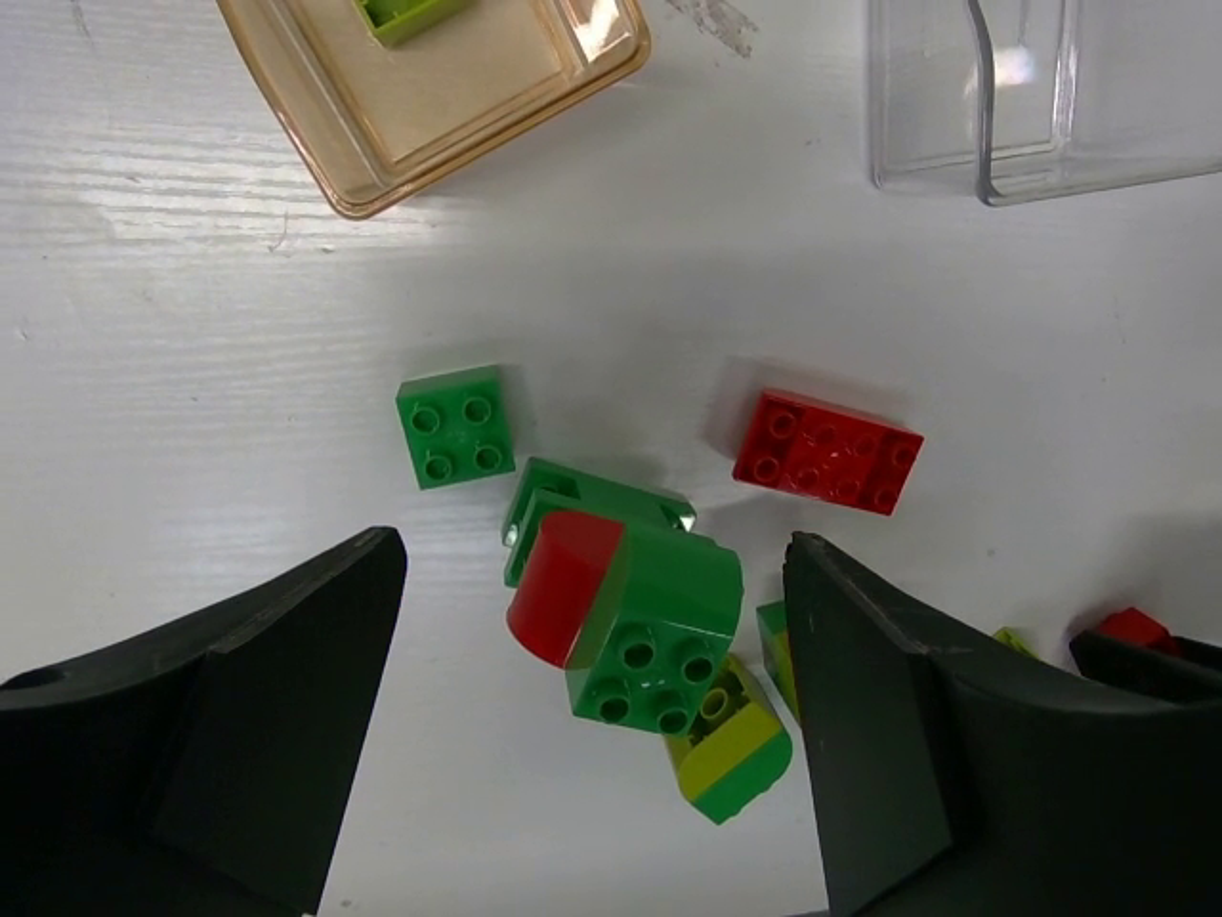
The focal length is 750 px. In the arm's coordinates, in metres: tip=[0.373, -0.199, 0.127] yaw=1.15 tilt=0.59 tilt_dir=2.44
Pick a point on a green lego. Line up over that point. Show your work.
Green lego: at (451, 415)
Going straight down, the gripper lands at: (532, 410)
Gap right in the image: about -0.026 m
Gap up in the image: about 0.004 m
Image right, in the arm's axes = (cos(yaw), sin(yaw)) = (cos(1.15), sin(1.15)) = (0.408, 0.913)
Image up, in the arm's axes = (-sin(yaw), cos(yaw)) = (-0.913, 0.408)
Move = gap right * image right + gap up * image up = -0.026 * (0.408, 0.913) + 0.004 * (-0.913, 0.408) = (-0.014, -0.022) m
Target = tip + move = (0.373, -0.199) + (-0.014, -0.022) = (0.359, -0.221) m
Length of the move = sqrt((-0.014)^2 + (-0.022)^2) = 0.026 m
Lined up before moving (within 0.02 m)? 0.026 >= 0.02, so no
